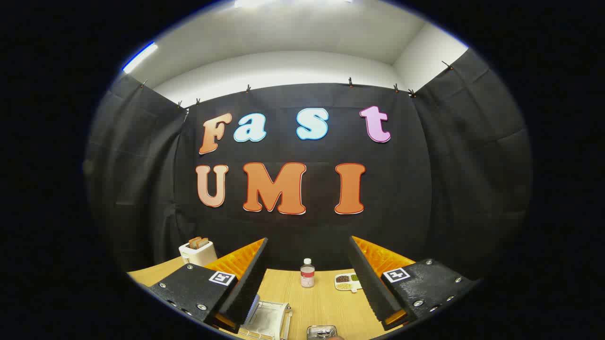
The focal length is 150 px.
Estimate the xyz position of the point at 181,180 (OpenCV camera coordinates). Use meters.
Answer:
(-0.892, 0.037, 0.833)

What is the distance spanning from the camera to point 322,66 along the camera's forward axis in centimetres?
88.7

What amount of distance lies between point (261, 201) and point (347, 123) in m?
0.663

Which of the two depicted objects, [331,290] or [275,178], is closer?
[331,290]

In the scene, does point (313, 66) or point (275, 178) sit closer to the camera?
point (275, 178)

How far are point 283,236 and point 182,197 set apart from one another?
0.778 m

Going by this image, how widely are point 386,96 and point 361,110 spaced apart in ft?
0.852

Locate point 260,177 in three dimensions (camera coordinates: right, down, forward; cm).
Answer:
(-24.0, 0.7, 78.2)

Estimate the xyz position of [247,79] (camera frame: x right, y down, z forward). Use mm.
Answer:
(-457, -863, 907)

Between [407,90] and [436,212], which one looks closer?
[436,212]

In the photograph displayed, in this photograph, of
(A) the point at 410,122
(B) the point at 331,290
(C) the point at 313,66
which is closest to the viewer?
(B) the point at 331,290

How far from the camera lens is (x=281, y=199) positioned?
2.493 ft

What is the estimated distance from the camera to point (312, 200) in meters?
0.744

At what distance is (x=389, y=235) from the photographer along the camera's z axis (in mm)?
680

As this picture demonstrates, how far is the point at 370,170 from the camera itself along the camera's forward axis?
73.7 cm

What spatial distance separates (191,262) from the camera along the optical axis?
43.3 centimetres

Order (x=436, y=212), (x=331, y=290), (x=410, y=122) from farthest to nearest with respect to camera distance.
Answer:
1. (x=410, y=122)
2. (x=436, y=212)
3. (x=331, y=290)

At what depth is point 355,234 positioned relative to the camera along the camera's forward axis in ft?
2.305

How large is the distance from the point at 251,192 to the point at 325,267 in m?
0.607

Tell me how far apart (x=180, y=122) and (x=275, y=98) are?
82.8cm

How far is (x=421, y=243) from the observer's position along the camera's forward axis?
0.642 metres

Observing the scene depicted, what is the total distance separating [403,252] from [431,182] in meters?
0.500

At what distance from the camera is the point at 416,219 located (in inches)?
26.47
